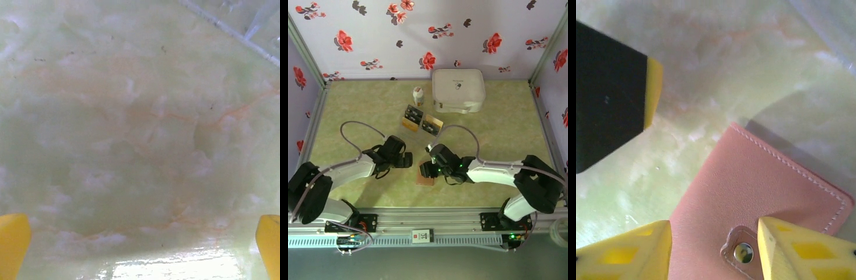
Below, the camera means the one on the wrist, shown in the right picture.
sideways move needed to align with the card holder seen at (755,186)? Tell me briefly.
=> 0.02 metres to the right.
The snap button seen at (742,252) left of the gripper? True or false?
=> false
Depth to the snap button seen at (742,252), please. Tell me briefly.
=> Approximately 0.11 metres.
